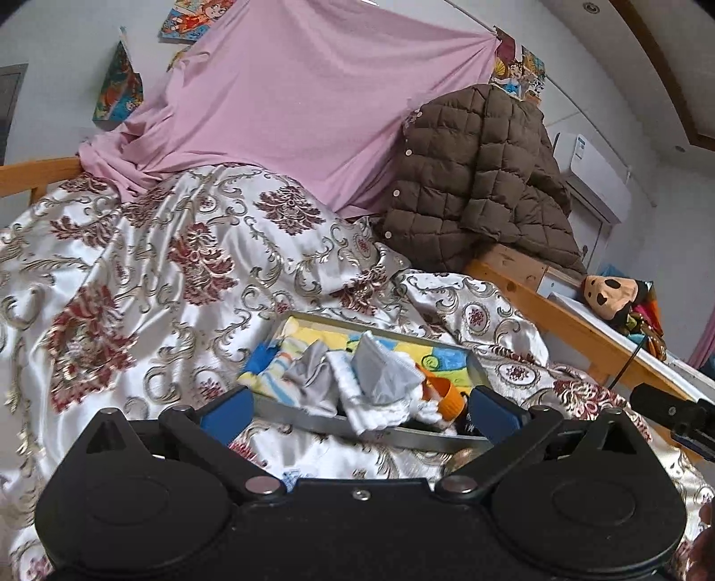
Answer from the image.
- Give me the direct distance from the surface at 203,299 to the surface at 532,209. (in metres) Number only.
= 0.90
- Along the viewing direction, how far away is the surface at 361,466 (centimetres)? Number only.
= 35
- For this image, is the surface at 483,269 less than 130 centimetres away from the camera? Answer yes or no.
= yes
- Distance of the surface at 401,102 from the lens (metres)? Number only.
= 1.07
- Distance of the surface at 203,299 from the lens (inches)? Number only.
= 21
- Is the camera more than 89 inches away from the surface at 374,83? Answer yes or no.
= no
